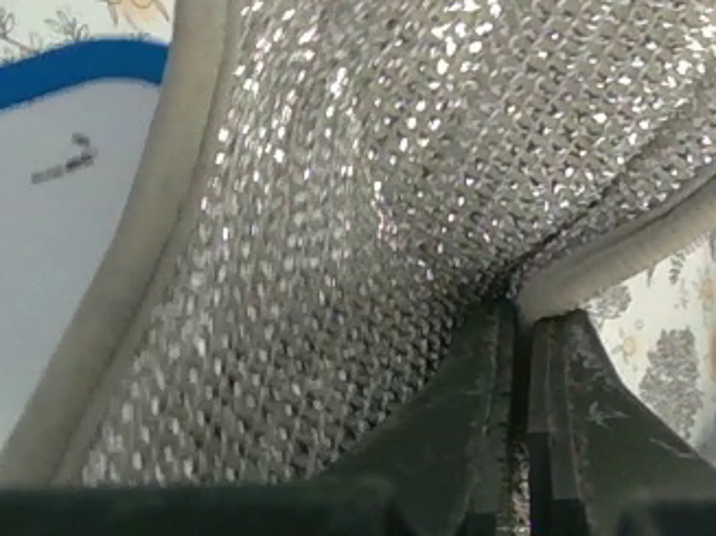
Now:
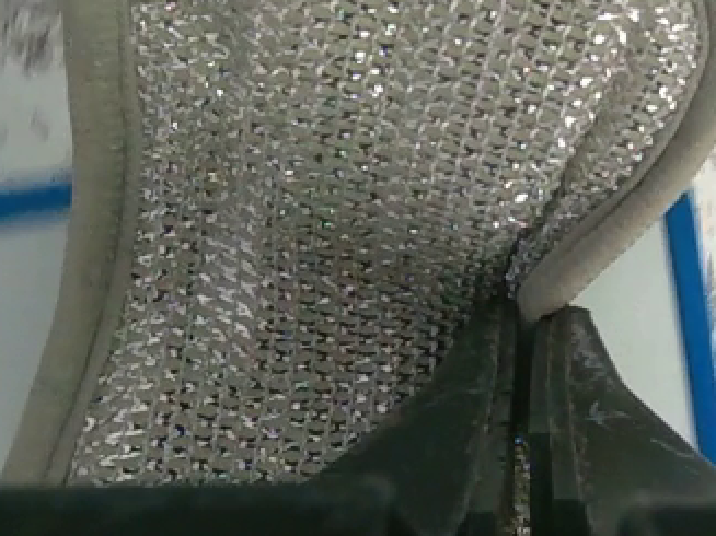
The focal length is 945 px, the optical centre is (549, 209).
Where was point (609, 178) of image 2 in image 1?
moved
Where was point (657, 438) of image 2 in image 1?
on the gripper
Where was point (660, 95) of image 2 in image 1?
moved
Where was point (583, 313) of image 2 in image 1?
on the gripper
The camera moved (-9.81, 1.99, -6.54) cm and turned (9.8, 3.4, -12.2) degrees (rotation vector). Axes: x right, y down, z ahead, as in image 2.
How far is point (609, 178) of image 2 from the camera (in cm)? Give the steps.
In image 1: it moved, so can't triangulate
Estimated depth ≈ 13.1 cm
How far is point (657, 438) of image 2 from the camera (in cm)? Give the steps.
In image 1: it moves with the camera, so can't triangulate
Estimated depth ≈ 8.9 cm
